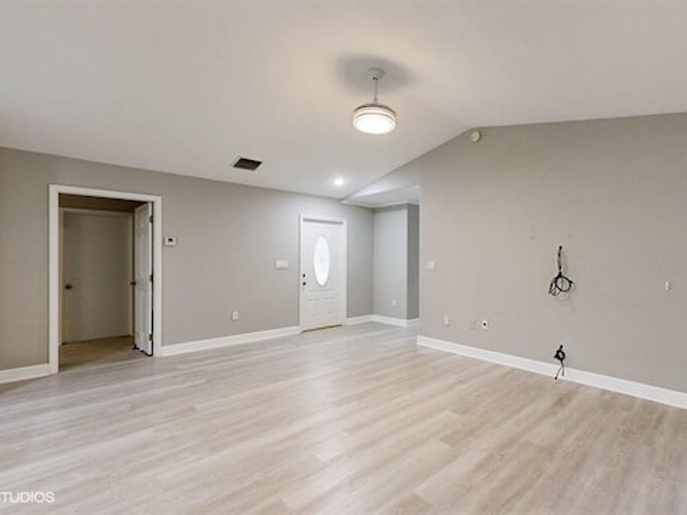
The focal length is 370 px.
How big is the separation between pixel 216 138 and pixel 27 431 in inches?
123

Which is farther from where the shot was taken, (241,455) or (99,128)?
(99,128)

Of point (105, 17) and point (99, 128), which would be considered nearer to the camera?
point (105, 17)

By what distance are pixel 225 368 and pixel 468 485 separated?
10.6 feet

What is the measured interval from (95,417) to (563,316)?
14.7 ft

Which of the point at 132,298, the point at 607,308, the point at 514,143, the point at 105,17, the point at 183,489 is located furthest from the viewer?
the point at 132,298

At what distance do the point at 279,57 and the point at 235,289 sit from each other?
3616 mm

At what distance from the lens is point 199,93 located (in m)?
3.57

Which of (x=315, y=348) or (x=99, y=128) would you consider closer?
(x=99, y=128)

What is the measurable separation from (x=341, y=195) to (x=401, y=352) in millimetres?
3084

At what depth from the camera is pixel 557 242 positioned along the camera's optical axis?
153 inches

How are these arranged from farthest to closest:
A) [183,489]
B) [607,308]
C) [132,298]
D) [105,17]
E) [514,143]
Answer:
[132,298]
[514,143]
[607,308]
[105,17]
[183,489]

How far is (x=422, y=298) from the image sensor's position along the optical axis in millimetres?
5413

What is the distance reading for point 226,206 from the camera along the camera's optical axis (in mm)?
5751

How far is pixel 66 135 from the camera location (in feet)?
13.7

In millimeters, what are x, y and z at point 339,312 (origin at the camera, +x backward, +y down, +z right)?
(-7164, 1050, -17)

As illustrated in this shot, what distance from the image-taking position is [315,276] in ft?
22.4

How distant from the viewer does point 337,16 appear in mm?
2514

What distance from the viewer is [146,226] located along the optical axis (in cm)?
544

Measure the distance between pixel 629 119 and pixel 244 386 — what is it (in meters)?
4.63

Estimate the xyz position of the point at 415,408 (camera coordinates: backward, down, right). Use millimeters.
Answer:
(-3174, 1308, 644)

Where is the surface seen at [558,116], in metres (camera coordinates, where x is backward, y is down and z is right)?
(-3.66, -1.48, 2.27)

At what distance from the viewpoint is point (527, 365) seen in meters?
4.12
